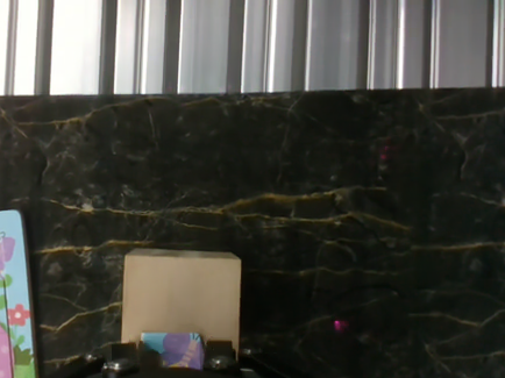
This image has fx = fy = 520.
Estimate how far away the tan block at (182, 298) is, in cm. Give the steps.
Real size ~ 5.7 cm
Edge pixels: (124, 295), (239, 301)
Size in pixels = sqrt((239 - 124)**2 + (301 - 295)**2) = 115 px
Distance = focal length * real size / size in pixels = 520 * 5.7 / 115 = 25.8 cm
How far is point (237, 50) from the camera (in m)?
0.33
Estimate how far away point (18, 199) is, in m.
0.32
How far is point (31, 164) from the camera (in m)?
0.32
